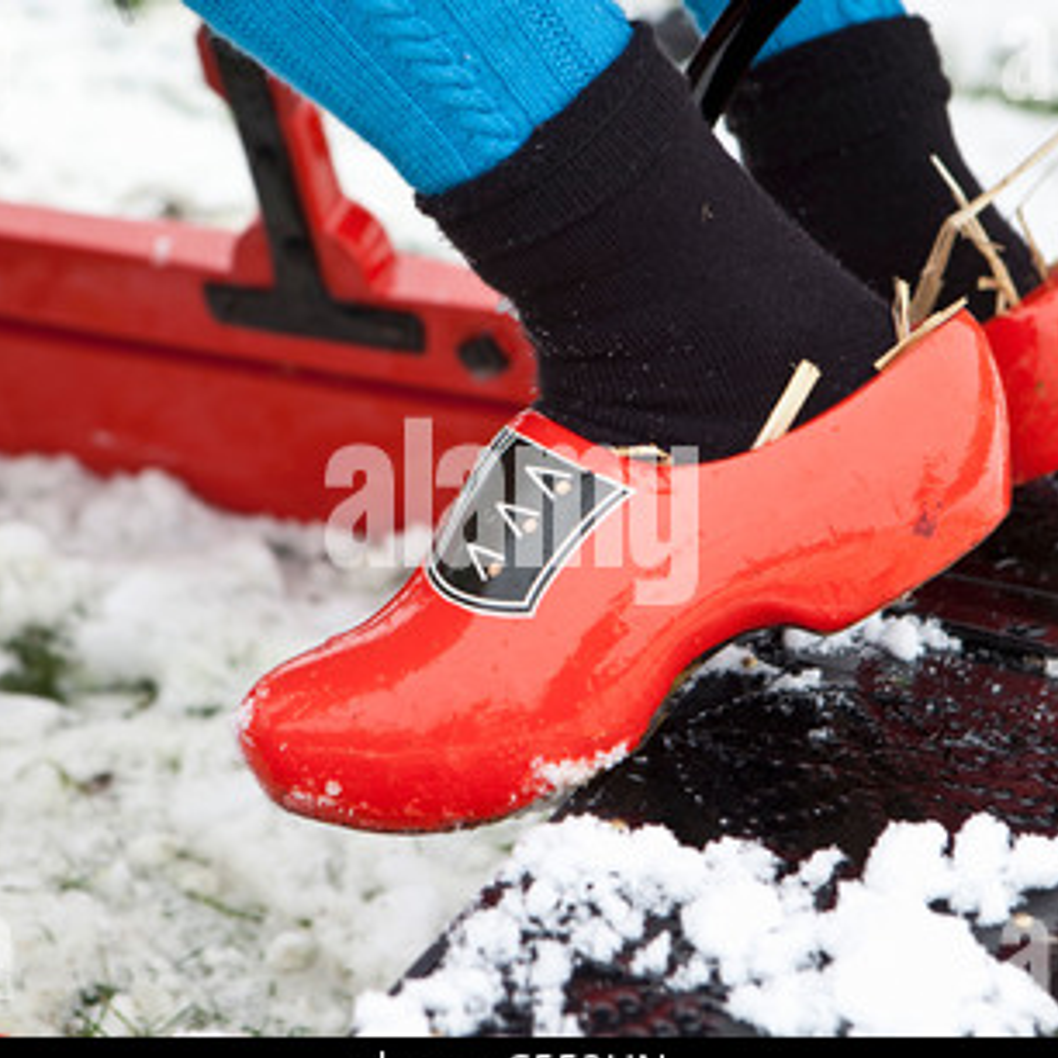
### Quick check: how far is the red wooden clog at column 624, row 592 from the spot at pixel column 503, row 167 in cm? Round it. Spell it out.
fifteen centimetres

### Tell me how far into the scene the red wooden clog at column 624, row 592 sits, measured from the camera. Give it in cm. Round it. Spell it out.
eighty-seven centimetres

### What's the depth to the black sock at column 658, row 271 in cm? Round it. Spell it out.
eighty-seven centimetres

